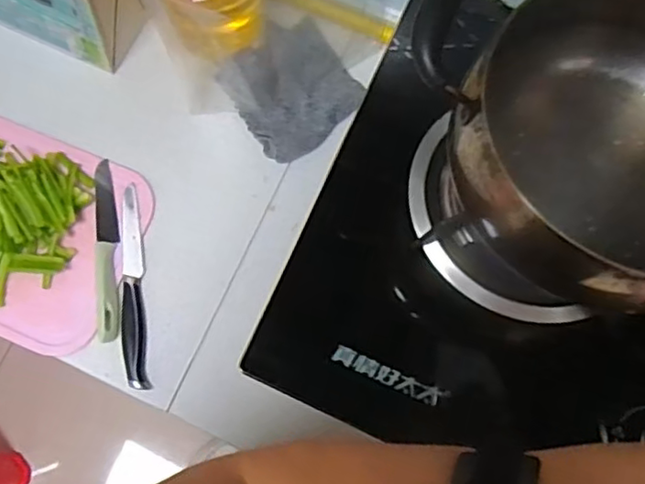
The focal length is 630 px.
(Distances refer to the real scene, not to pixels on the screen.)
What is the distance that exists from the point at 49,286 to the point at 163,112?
0.226m

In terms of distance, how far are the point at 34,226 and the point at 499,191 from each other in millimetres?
440

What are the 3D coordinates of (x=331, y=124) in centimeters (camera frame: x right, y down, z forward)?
(0.3, -12.8, 68.6)

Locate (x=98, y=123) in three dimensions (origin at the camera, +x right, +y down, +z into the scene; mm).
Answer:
(-258, -134, 681)

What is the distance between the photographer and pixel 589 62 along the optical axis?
48.2 centimetres

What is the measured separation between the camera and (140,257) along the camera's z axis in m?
0.632

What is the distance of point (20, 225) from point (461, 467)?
480mm

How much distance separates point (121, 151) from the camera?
66.9 cm

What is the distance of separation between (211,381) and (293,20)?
1.359ft

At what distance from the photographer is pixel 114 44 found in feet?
2.166

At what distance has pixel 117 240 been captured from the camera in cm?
62.7

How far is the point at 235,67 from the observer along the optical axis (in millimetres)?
647

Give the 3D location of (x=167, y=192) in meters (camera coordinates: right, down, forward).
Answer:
(-0.171, -0.053, 0.654)

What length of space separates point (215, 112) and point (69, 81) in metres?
0.179

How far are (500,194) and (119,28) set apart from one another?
1.520 feet

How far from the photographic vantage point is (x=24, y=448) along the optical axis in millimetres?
1277

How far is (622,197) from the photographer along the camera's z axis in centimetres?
52.7

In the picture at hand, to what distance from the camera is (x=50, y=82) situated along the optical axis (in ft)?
2.252
